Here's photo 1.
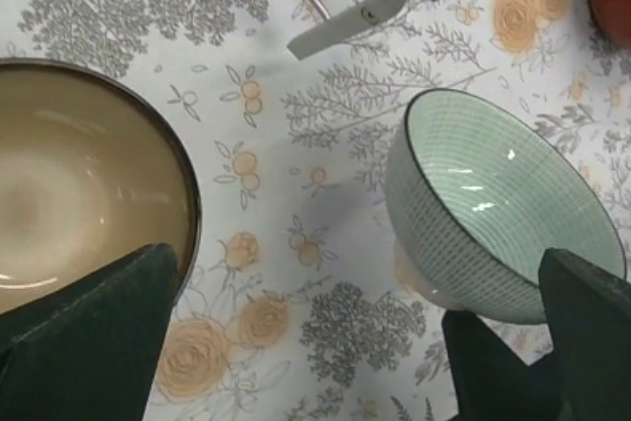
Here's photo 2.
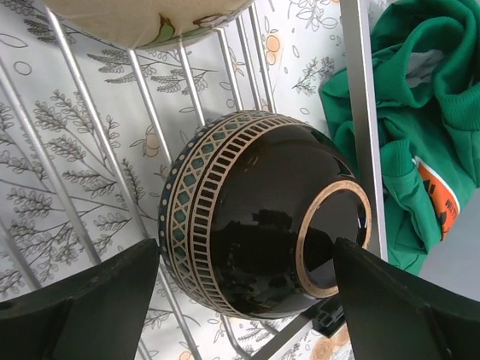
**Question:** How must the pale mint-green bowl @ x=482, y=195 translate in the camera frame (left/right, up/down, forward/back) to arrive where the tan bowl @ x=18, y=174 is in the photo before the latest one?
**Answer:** 193 millimetres to the left, then 9 millimetres up, then 43 millimetres back.

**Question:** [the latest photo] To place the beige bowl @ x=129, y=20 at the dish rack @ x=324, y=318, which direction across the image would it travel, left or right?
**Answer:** Right.

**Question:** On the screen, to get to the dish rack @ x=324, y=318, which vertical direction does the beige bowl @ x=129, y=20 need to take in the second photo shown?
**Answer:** Down.

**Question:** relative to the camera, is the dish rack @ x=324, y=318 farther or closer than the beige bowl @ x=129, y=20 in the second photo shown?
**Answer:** Farther.

